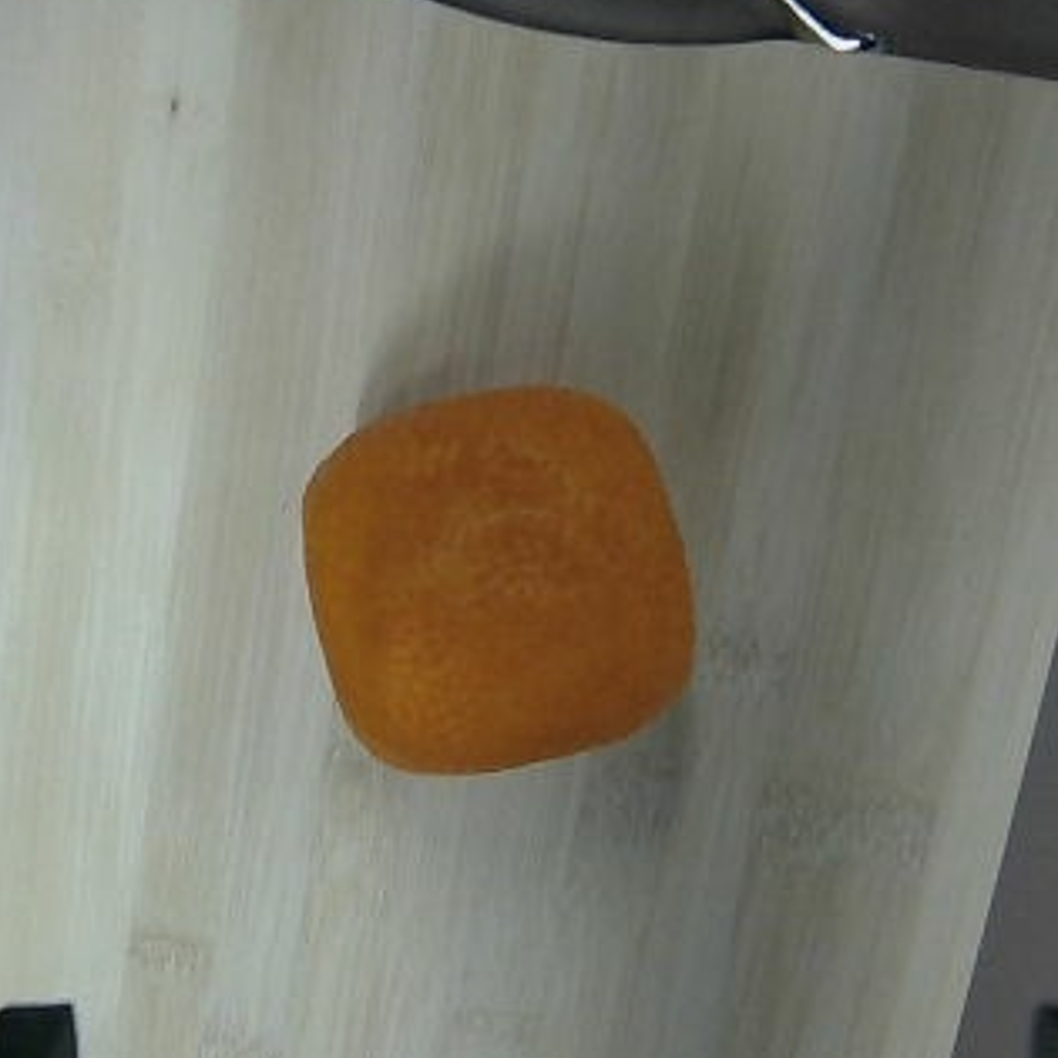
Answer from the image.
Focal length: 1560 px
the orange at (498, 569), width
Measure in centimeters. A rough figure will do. 7 centimeters
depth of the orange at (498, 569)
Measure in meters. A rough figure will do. 0.26 meters
